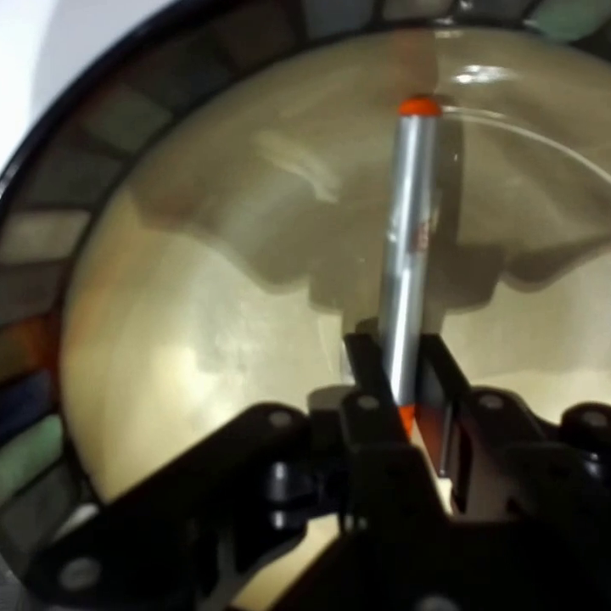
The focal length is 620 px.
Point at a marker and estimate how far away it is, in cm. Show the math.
Pixel: (407, 221)
Endpoints: (385, 249), (427, 253)
Size in pixels = √((427 − 385)² + (253 − 249)²) = 42 px
Real size ≈ 1.0 cm
Distance from the camera = focal length × real size / size in pixels = 620 × 1.0 / 42 = 14.8 cm
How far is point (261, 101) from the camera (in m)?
0.139
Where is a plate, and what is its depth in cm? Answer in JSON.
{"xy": [24, 284], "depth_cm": 12.4}
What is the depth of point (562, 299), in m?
0.173
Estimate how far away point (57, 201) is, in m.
0.119
